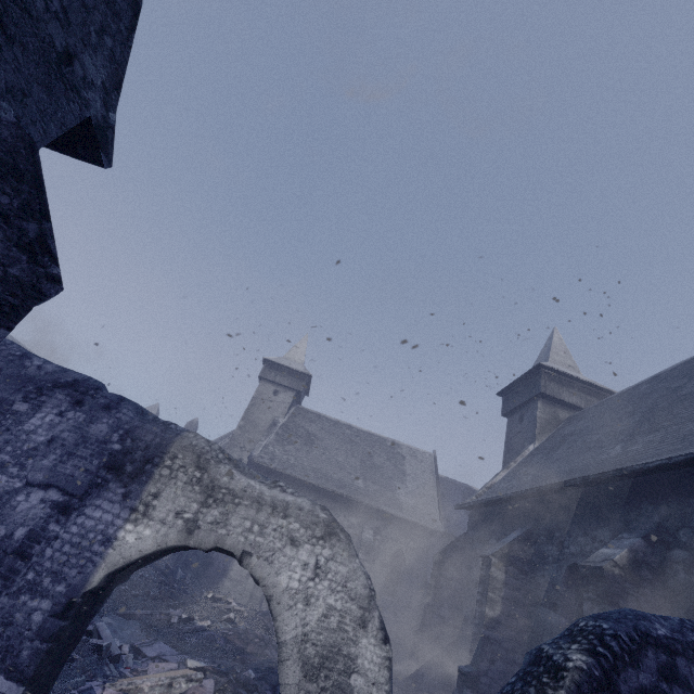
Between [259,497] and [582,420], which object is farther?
[582,420]

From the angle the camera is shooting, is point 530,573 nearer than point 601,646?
No

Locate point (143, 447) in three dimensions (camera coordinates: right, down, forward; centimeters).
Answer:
(-327, 161, 558)

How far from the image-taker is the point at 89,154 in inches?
201

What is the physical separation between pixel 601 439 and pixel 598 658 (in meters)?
9.60

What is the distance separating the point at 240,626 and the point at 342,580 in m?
12.2

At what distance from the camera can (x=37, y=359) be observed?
248 inches

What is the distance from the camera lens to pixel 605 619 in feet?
13.3

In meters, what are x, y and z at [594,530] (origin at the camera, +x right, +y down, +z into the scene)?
(6.16, 4.57, 8.62)

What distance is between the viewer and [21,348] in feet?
21.2

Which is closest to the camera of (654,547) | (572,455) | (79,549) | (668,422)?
(79,549)

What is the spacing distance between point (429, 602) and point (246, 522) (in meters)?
12.7

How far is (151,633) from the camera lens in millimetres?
9828

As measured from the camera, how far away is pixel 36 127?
4129 mm

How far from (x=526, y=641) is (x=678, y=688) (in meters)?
7.73

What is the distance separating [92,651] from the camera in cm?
720

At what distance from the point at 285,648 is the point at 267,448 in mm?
20652

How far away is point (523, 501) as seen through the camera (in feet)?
39.2

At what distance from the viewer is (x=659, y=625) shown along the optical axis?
3.89m

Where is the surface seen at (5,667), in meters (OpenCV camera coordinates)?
(-4.08, 3.83, 4.15)

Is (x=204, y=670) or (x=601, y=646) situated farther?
(x=204, y=670)

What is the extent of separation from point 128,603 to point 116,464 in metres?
9.02

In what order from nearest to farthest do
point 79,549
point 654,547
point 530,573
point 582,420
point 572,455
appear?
point 79,549 < point 654,547 < point 530,573 < point 572,455 < point 582,420
